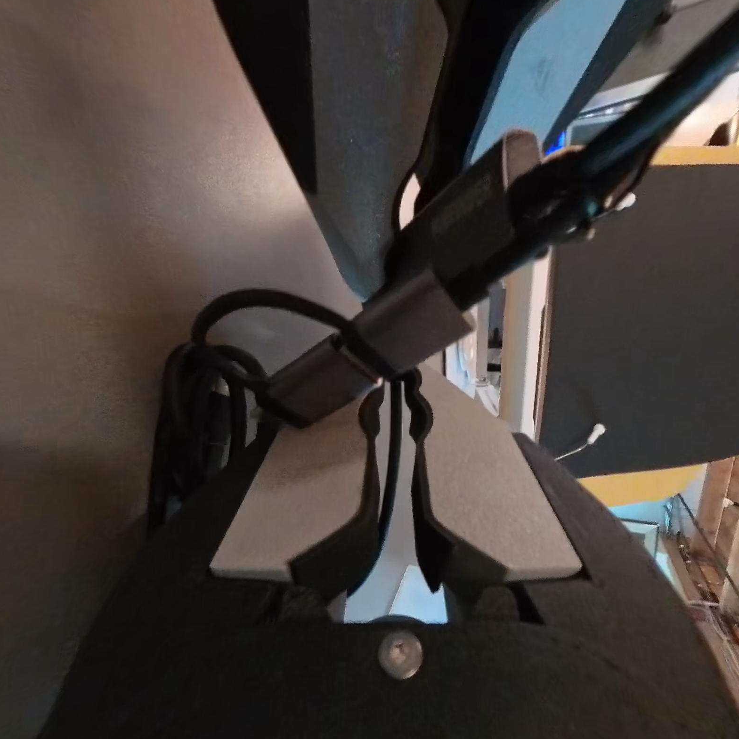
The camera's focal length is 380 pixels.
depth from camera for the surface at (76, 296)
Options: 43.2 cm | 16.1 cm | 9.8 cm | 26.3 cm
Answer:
9.8 cm
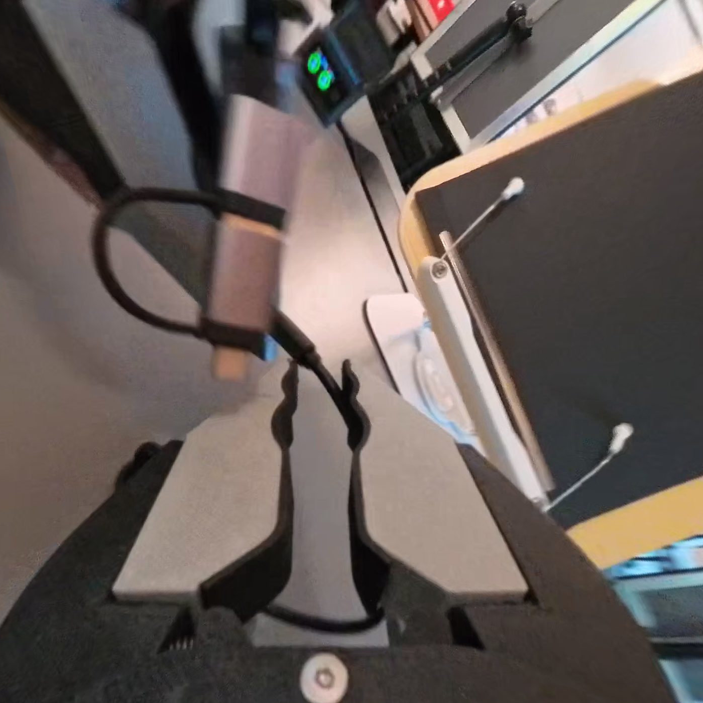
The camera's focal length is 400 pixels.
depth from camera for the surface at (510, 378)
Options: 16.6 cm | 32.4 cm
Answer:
32.4 cm
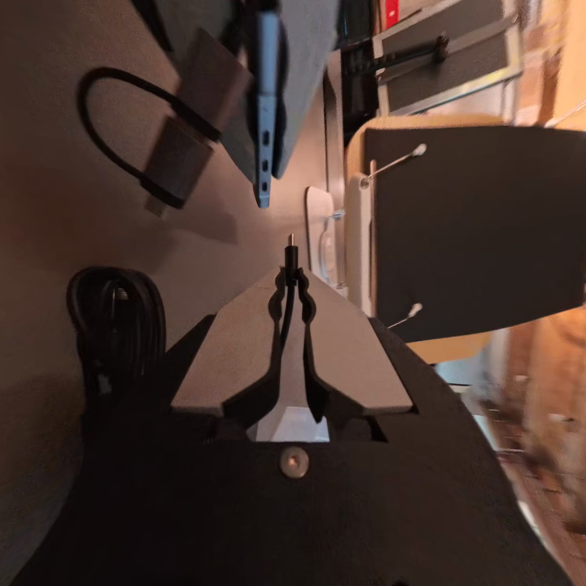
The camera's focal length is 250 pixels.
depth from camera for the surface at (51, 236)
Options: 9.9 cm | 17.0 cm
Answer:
9.9 cm
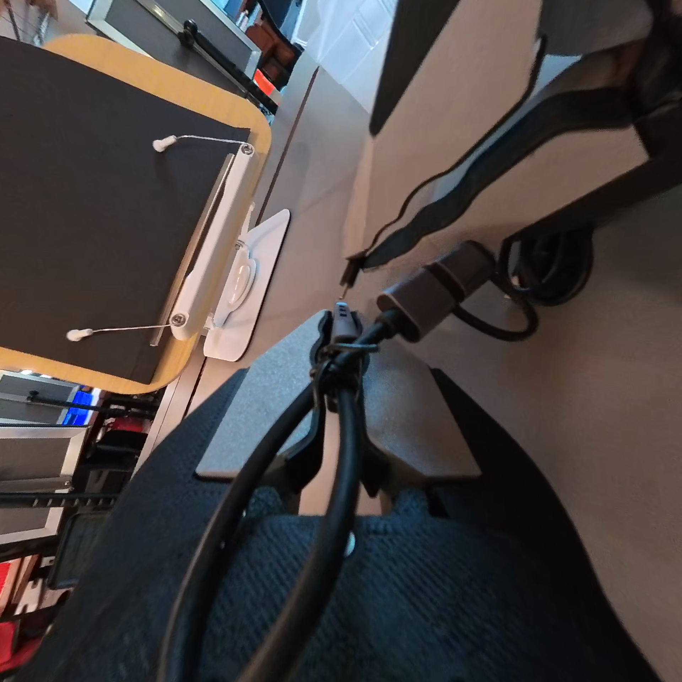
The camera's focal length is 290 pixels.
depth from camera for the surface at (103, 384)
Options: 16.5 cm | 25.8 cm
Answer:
25.8 cm
